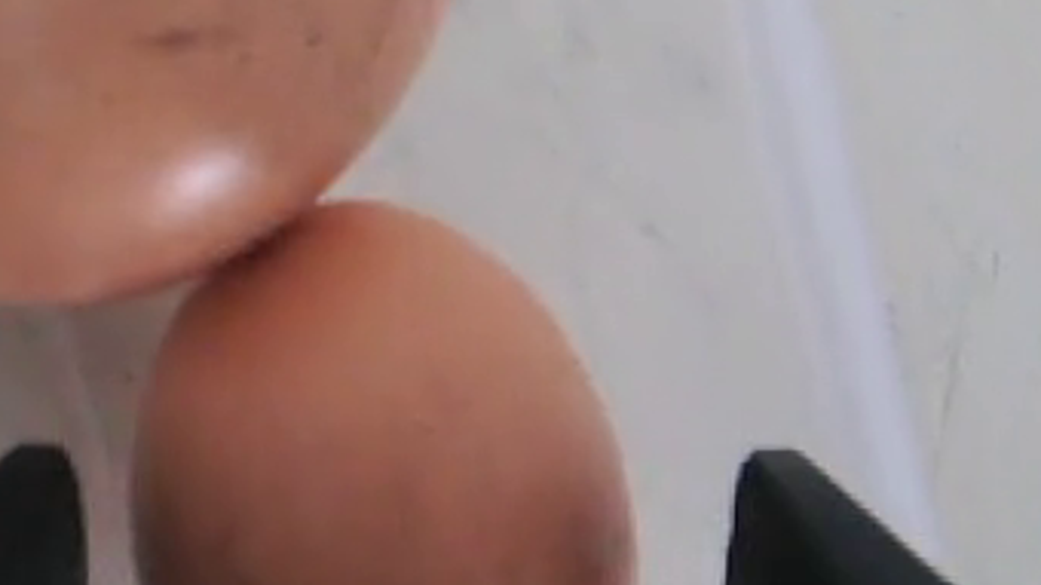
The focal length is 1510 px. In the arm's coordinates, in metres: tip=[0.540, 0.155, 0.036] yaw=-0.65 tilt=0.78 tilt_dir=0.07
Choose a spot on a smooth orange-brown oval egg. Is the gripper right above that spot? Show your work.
Smooth orange-brown oval egg: pixel (381, 537)
Going straight down, the gripper lands at: (426, 551)
Gap right in the picture ~ -0.010 m
Gap up in the picture ~ 0.002 m
Picture right, in the arm's axes = (cos(yaw), sin(yaw)) = (cos(-0.65), sin(-0.65)) = (0.796, -0.605)
Picture up, in the arm's axes = (-sin(yaw), cos(yaw)) = (0.605, 0.796)
Move = gap right * picture right + gap up * picture up = -0.010 * (0.796, -0.605) + 0.002 * (0.605, 0.796) = (-0.007, 0.008) m
Target = tip + move = (0.540, 0.155) + (-0.007, 0.008) = (0.533, 0.163) m
Distance to move = sqrt((-0.007)**2 + 0.008**2) = 0.011 m
Lined up (within 0.02 m)? 0.011 < 0.02, so yes
